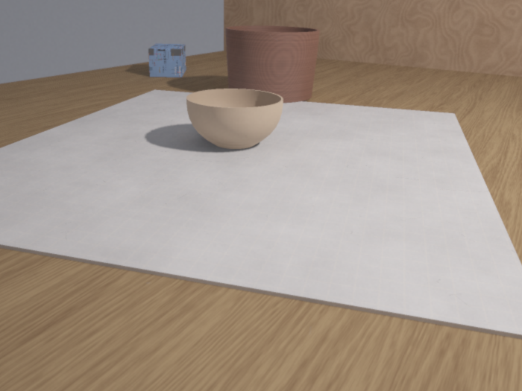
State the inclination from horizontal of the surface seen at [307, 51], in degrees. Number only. 87
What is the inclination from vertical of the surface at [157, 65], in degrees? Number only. 0
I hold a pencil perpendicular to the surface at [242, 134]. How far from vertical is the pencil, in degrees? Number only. 60
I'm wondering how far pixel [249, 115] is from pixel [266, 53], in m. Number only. 0.245
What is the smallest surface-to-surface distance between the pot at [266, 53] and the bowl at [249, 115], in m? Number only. 0.154
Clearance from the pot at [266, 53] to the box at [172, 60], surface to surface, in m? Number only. 0.152
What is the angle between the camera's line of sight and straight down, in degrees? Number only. 68
